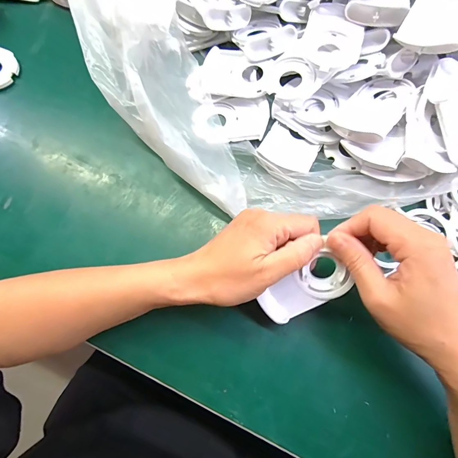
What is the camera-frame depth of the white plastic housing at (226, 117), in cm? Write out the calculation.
Opposite edges: (192, 120), (269, 118)
Actual size parallel to the image plane ≈ 8.6 cm
Size in pixels = √((269 - 192)² + (120 - 118)²) = 77 px
Focal length ≈ 310 px
Depth = focal length × actual size / size in pixels = 310 × 8.6 / 77 = 34.6 cm
